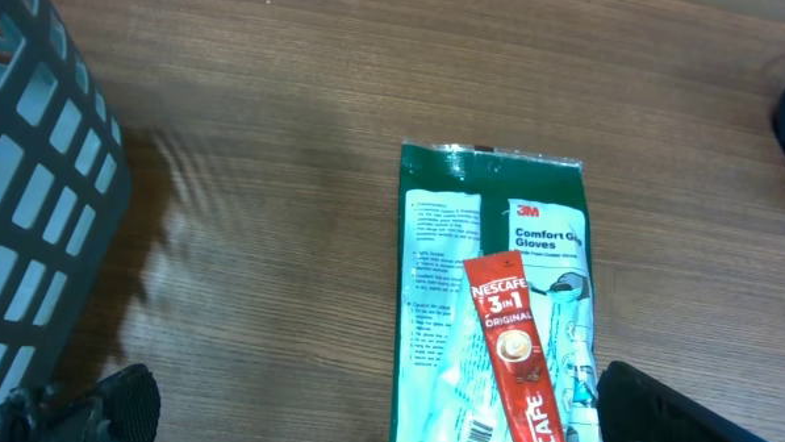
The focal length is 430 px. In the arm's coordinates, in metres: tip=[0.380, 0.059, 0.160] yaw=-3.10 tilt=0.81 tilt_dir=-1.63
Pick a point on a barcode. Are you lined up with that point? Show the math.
Barcode: at (480, 432)
Where the gripper would land if lowered straight down: (351, 390)
Offset right in the image ≈ 0.066 m
Offset up in the image ≈ -0.020 m
Image right, in the arm's axes = (cos(yaw), sin(yaw)) = (cos(-3.10), sin(-3.10)) = (-0.999, -0.042)
Image up, in the arm's axes = (-sin(yaw), cos(yaw)) = (0.042, -0.999)
Move = offset right × image right + offset up × image up = 0.066 × (-0.999, -0.042) + (-0.020) × (0.042, -0.999) = (-0.067, 0.017) m
Goal = tip + move = (0.380, 0.059) + (-0.067, 0.017) = (0.313, 0.076) m
Distance to move = √((-0.067)² + 0.017²) = 0.069 m
Lined up (within 0.02 m)? 0.069 ≥ 0.02, so no
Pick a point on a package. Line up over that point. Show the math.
Package: at (492, 201)
Where the gripper would land if lowered straight down: (351, 390)
Offset right in the image ≈ 0.092 m
Offset up in the image ≈ 0.122 m
Image right, in the arm's axes = (cos(yaw), sin(yaw)) = (cos(-3.10), sin(-3.10)) = (-0.999, -0.042)
Image up, in the arm's axes = (-sin(yaw), cos(yaw)) = (0.042, -0.999)
Move = offset right × image right + offset up × image up = 0.092 × (-0.999, -0.042) + 0.122 × (0.042, -0.999) = (-0.087, -0.126) m
Goal = tip + move = (0.380, 0.059) + (-0.087, -0.126) = (0.293, -0.067) m
Distance to move = √((-0.087)² + (-0.126)²) = 0.153 m
Already lined up (within 0.02 m)? 0.153 ≥ 0.02, so no
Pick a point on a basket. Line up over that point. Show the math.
Basket: at (45, 180)
Where the gripper would land if lowered straight down: (351, 390)
Offset right in the image ≈ -0.137 m
Offset up in the image ≈ 0.083 m
Image right, in the arm's axes = (cos(yaw), sin(yaw)) = (cos(-3.10), sin(-3.10)) = (-0.999, -0.042)
Image up, in the arm's axes = (-sin(yaw), cos(yaw)) = (0.042, -0.999)
Move = offset right × image right + offset up × image up = -0.137 × (-0.999, -0.042) + 0.083 × (0.042, -0.999) = (0.140, -0.077) m
Goal = tip + move = (0.380, 0.059) + (0.140, -0.077) = (0.520, -0.018) m
Distance to move = √(0.140² + (-0.077)²) = 0.160 m
Already lined up (within 0.02 m)? 0.160 ≥ 0.02, so no
